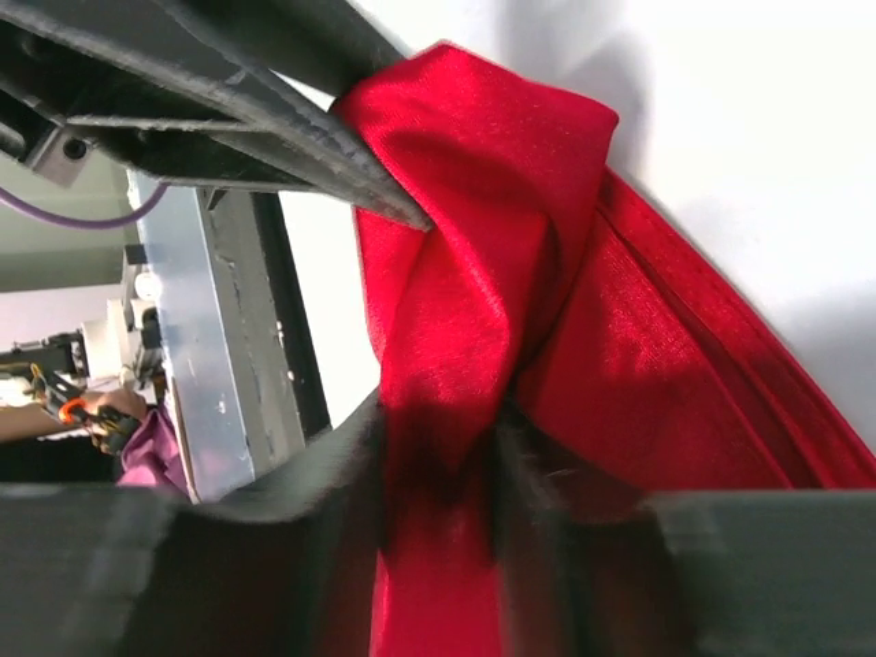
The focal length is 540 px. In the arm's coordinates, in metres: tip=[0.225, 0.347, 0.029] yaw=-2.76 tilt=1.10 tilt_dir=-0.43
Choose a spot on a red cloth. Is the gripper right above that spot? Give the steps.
Red cloth: pixel (552, 293)
Spot straight below the gripper: (497, 376)
Error right in the image: about 0.032 m
Error up in the image: about 0.029 m
Image right, in the arm's axes = (cos(yaw), sin(yaw)) = (cos(-2.76), sin(-2.76)) = (-0.928, -0.372)
Image up, in the arm's axes = (-sin(yaw), cos(yaw)) = (0.372, -0.928)
Move = error right * image right + error up * image up = 0.032 * (-0.928, -0.372) + 0.029 * (0.372, -0.928) = (-0.019, -0.039) m
New position = tip + move = (0.225, 0.347) + (-0.019, -0.039) = (0.206, 0.308) m
Length of the move = sqrt((-0.019)^2 + (-0.039)^2) = 0.043 m
Lined up (within 0.02 m)? 0.043 >= 0.02, so no
